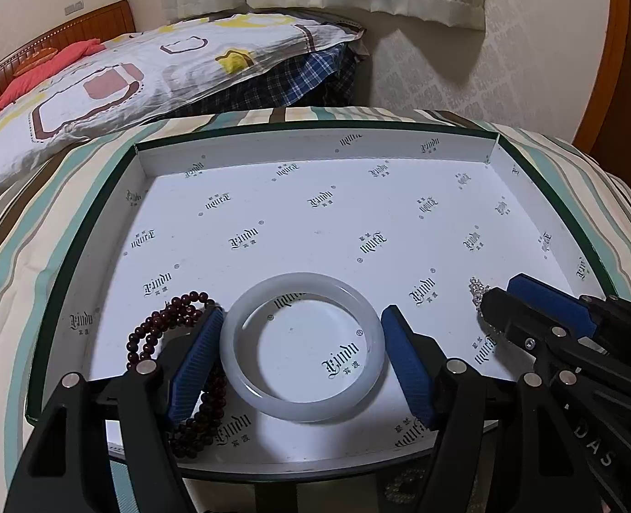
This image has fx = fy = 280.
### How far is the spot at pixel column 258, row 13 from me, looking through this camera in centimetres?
76.6 cm

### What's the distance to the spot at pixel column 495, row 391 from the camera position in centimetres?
6.5 cm

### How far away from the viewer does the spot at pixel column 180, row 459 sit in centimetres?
8.4 cm

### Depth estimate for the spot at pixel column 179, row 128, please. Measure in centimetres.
28.2 cm

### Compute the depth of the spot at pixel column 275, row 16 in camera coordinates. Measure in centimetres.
66.0 cm

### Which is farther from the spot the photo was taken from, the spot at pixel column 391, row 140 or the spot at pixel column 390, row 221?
the spot at pixel column 391, row 140

